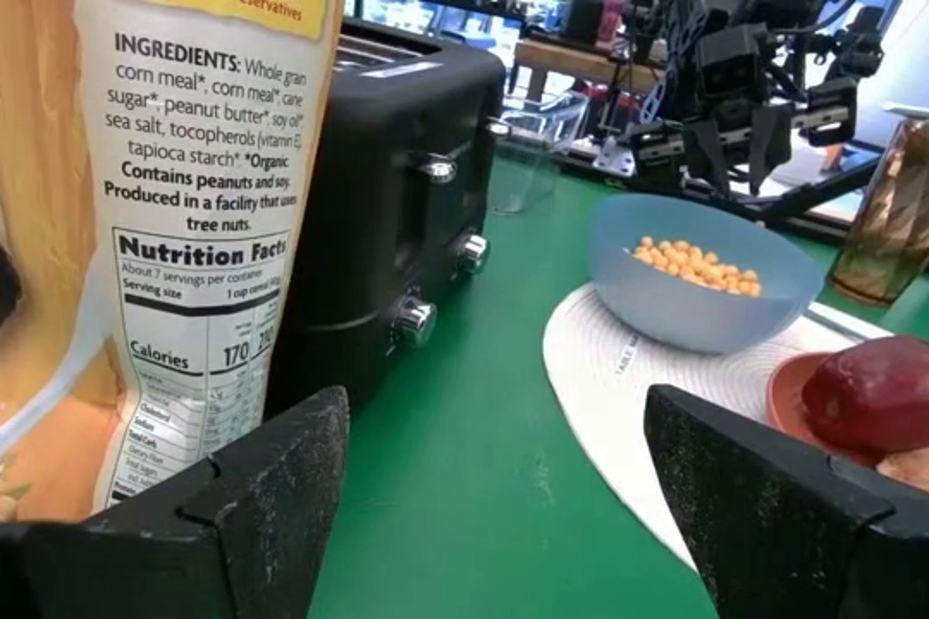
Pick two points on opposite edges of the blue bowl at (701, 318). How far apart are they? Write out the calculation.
Physical size ~ 15.0 cm
Opposite edges: (590, 242), (800, 312)
Size in the image = sqrt((800 - 590)**2 + (312 - 242)**2) = 221 px
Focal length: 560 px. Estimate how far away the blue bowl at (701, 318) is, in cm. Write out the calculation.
Distance from the camera = focal length * physical size / size in the image = 560 * 15.0 / 221 = 38.0 cm
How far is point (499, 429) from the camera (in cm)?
32.7
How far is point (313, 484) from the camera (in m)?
0.09
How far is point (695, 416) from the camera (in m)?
0.09
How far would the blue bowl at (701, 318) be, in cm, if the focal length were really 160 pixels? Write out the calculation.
Distance from the camera = focal length * physical size / size in the image = 160 * 15.0 / 221 = 10.9 cm
